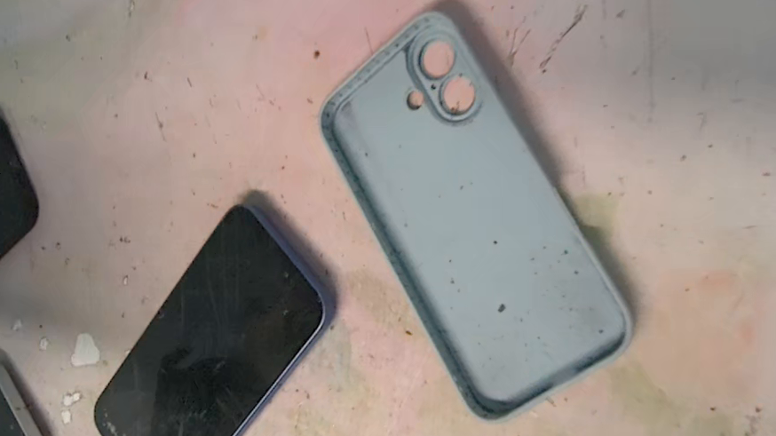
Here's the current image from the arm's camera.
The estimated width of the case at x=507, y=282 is 2.9 inches.
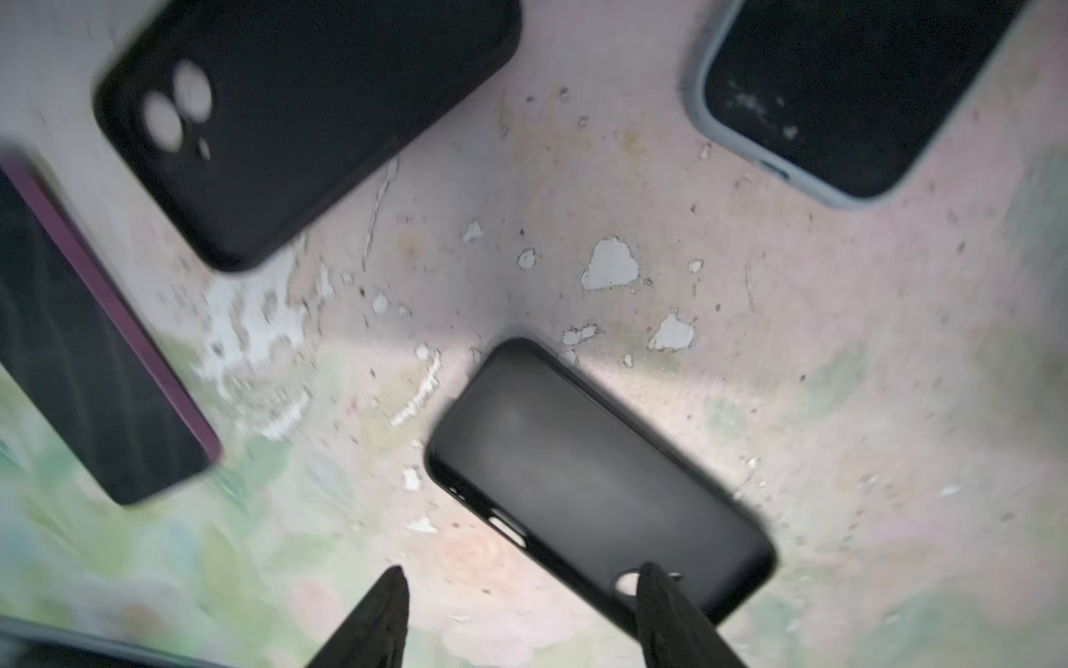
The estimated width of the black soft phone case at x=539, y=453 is 3.1 inches.
